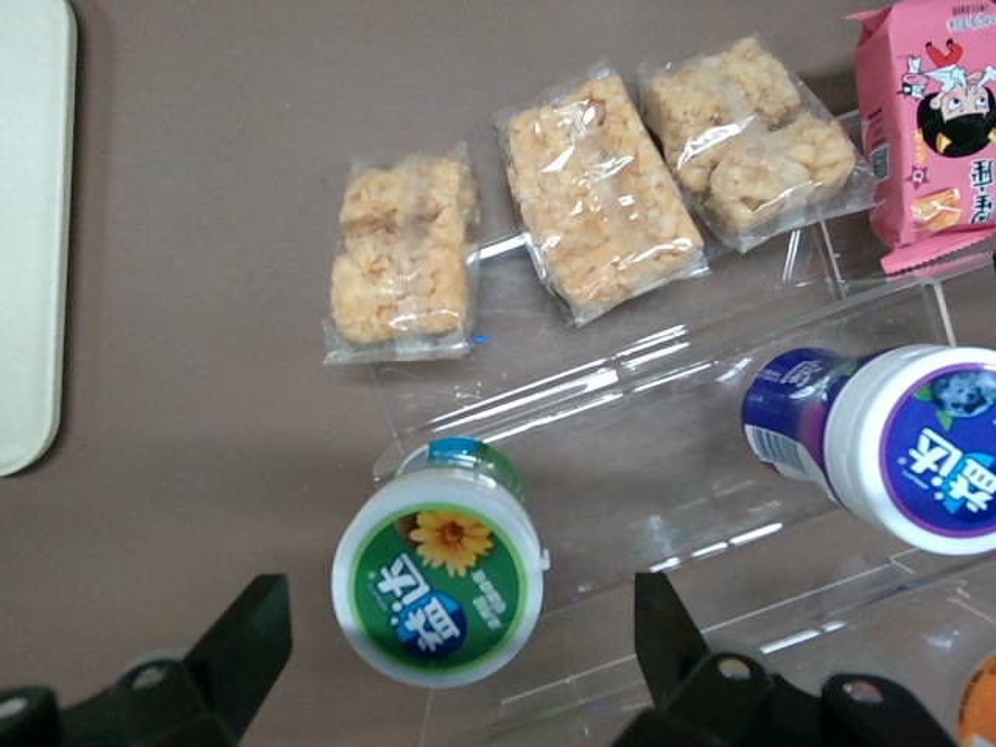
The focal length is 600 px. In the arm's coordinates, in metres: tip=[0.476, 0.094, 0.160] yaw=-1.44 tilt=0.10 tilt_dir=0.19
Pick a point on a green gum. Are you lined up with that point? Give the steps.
Green gum: pixel (441, 578)
Spot straight below the gripper: (467, 580)
Error right in the image ≈ -0.007 m
Error up in the image ≈ 0.001 m
Image right, in the arm's axes = (cos(yaw), sin(yaw)) = (cos(-1.44), sin(-1.44)) = (0.130, -0.991)
Image up, in the arm's axes = (-sin(yaw), cos(yaw)) = (0.991, 0.130)
Move = error right · image right + error up · image up = -0.007 · (0.130, -0.991) + 0.001 · (0.991, 0.130) = (0.000, 0.007) m
New position = tip + move = (0.476, 0.094) + (0.000, 0.007) = (0.476, 0.101) m
Distance to move = √(0.000² + 0.007²) = 0.007 m
Lined up (within 0.02 m)? 0.007 < 0.02, so yes
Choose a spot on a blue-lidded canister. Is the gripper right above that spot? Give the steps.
Blue-lidded canister: pixel (884, 444)
Spot straight below the gripper: (467, 580)
Error right in the image ≈ 0.108 m
Error up in the image ≈ 0.033 m
Image right, in the arm's axes = (cos(yaw), sin(yaw)) = (cos(-1.44), sin(-1.44)) = (0.130, -0.991)
Image up, in the arm's axes = (-sin(yaw), cos(yaw)) = (0.991, 0.130)
Move = error right · image right + error up · image up = 0.108 · (0.130, -0.991) + 0.033 · (0.991, 0.130) = (0.047, -0.103) m
New position = tip + move = (0.476, 0.094) + (0.047, -0.103) = (0.523, -0.009) m
Distance to move = √(0.047² + (-0.103)²) = 0.113 m
Lined up (within 0.02 m)? 0.113 ≥ 0.02, so no
